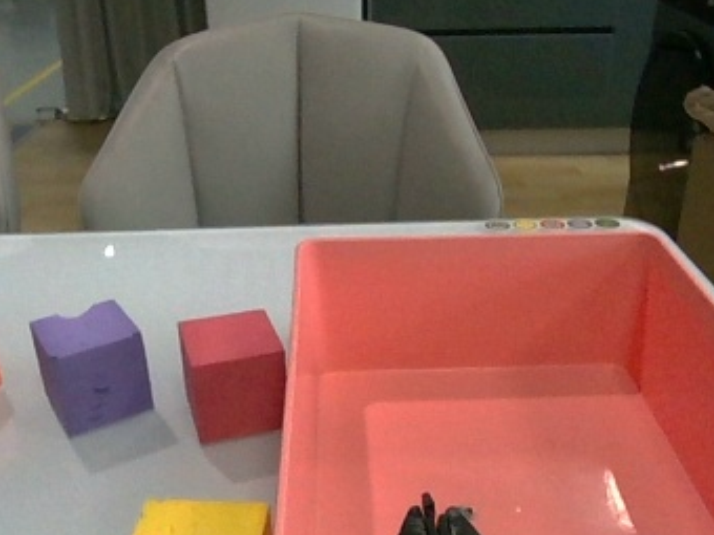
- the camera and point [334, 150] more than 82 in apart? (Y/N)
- N.
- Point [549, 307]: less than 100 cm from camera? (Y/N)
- Y.
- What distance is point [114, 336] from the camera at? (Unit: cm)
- 53.5 cm.
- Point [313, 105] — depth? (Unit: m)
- 1.060 m.
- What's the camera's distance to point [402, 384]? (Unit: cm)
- 59.3 cm.
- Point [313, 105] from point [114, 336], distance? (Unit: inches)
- 23.2 in.
